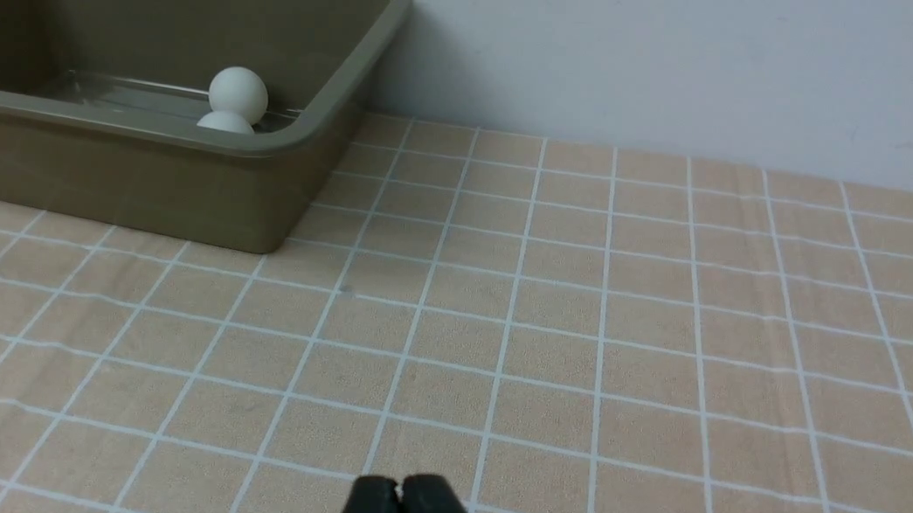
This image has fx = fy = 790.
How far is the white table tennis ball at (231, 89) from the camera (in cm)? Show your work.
Actual size ≈ 4.0 cm
Endpoints: (211, 82), (267, 103)
Size in pixels = √((267 − 211)² + (103 − 82)²) = 60 px
Depth = focal length × actual size / size in pixels = 790 × 4.0 / 60 = 52.7 cm
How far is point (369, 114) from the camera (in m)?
0.594
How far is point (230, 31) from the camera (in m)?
0.566
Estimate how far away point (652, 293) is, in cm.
44.2
